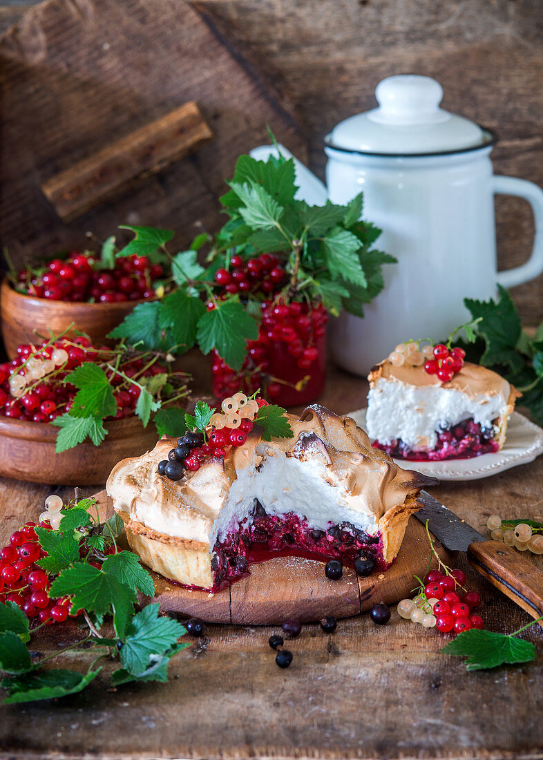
Compare the wooden serving board with the enamel pot lid: which one is closer to the camera?
A: the enamel pot lid
B: the wooden serving board
-> B
What is the longest dimension of the enamel pot lid?
A: 12.6 centimeters
B: 27.2 centimeters
-> A
